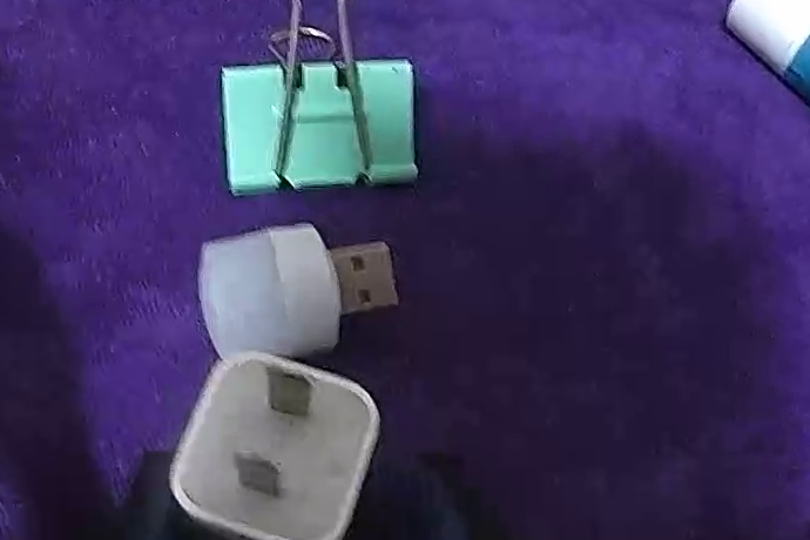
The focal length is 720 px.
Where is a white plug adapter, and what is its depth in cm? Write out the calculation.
Position in the image: (277, 446)
Edges: (245, 539), (303, 365)
Apparent size = √((303 − 245)² + (539 − 365)²) = 183 px
Real size ≈ 2.7 cm
Depth = focal length × real size / apparent size = 720 × 2.7 / 183 = 10.6 cm
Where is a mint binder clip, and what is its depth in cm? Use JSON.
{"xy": [303, 122], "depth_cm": 15.2}
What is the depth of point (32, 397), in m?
0.12
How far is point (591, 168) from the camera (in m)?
0.17
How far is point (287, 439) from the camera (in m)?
0.10
